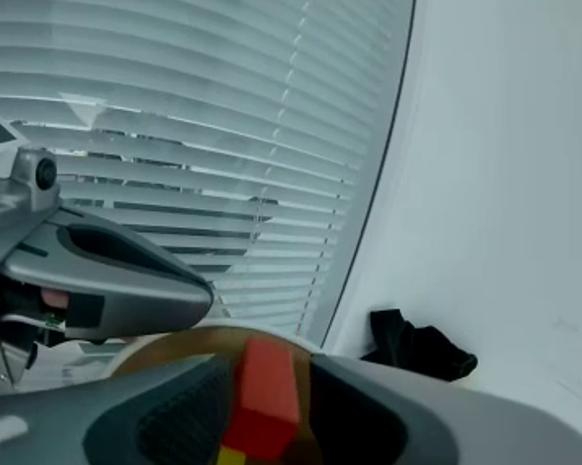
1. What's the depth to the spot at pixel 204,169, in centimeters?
It's roughly 24.7 cm from the lens.
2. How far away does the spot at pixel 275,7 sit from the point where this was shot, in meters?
Its depth is about 0.214 m.
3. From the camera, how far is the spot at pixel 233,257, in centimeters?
30.5 cm.
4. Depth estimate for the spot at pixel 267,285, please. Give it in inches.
It's 13.9 in away.
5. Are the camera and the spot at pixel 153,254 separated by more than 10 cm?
yes
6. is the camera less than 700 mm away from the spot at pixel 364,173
yes
